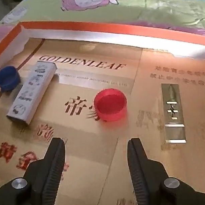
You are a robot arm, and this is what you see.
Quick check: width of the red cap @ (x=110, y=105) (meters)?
0.030 meters
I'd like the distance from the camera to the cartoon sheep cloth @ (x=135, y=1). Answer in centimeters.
36.4 centimeters
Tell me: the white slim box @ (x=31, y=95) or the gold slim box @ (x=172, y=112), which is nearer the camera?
the gold slim box
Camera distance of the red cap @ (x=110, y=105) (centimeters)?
19.0 centimeters
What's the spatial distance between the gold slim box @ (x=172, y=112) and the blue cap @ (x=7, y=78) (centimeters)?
18.4 centimeters
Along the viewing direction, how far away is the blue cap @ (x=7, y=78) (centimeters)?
23.0 centimeters
